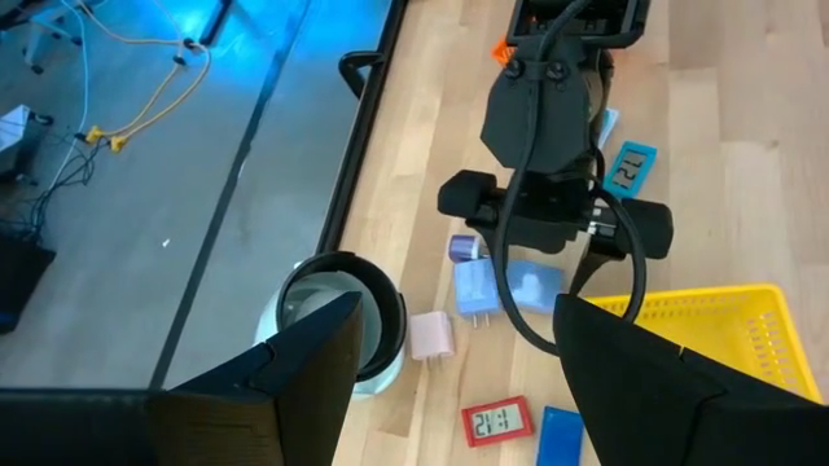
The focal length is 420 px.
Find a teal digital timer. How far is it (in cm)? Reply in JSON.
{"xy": [626, 176], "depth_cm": 44.6}
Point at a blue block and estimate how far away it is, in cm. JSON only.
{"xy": [562, 426], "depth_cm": 37.1}
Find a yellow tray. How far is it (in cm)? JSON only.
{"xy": [729, 322], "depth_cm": 37.0}
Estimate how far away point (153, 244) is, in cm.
198.6
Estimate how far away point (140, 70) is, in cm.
271.3
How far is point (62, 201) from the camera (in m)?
2.405
